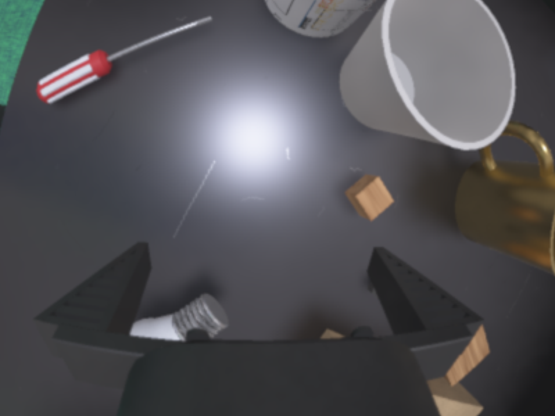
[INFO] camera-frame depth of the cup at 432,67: 17.8 cm
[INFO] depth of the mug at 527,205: 15.5 cm
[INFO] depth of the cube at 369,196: 19.1 cm
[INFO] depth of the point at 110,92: 17.1 cm
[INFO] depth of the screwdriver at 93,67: 15.2 cm
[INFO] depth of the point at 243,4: 17.6 cm
